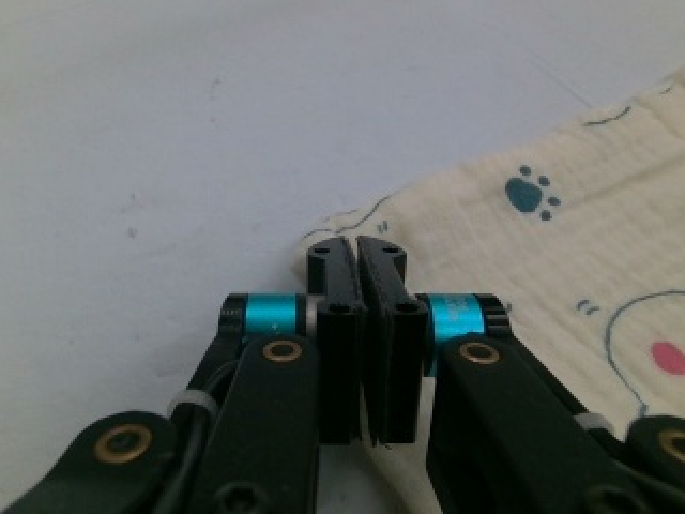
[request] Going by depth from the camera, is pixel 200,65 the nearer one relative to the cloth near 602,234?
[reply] no
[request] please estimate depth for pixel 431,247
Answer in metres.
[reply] Approximately 0.127 metres.
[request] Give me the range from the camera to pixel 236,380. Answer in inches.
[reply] About 2.5 inches.
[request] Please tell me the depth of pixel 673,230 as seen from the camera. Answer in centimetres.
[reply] The camera is 13.8 centimetres from pixel 673,230.
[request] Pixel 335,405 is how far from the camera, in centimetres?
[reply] Estimated at 7.9 centimetres.
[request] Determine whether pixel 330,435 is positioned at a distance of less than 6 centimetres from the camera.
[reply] no
